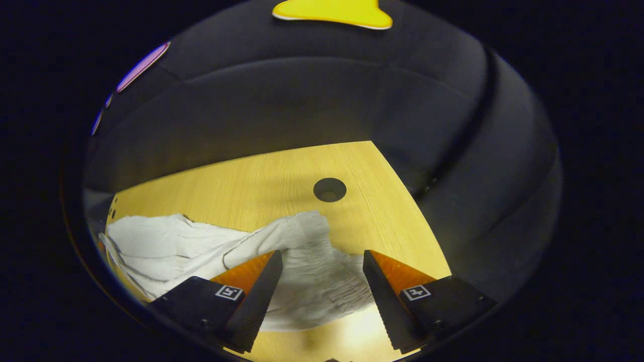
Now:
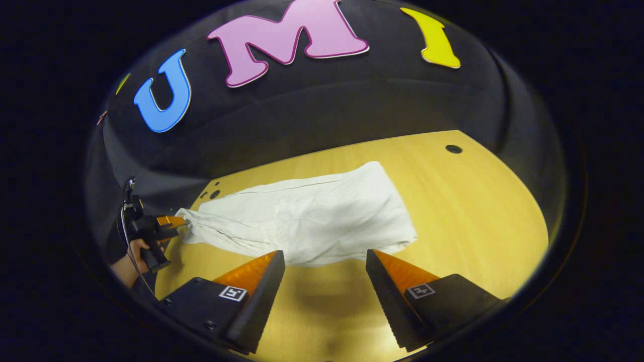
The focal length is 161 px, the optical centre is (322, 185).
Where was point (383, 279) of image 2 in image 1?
on the gripper
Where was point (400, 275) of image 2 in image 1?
on the gripper
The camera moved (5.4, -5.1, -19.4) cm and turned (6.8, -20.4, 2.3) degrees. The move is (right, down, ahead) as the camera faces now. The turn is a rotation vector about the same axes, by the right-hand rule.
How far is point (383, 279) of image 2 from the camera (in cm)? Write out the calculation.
In image 1: it moves with the camera, so can't triangulate
Estimated depth ≈ 9.3 cm
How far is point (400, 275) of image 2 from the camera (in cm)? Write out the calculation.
In image 1: it moves with the camera, so can't triangulate
Estimated depth ≈ 8.9 cm
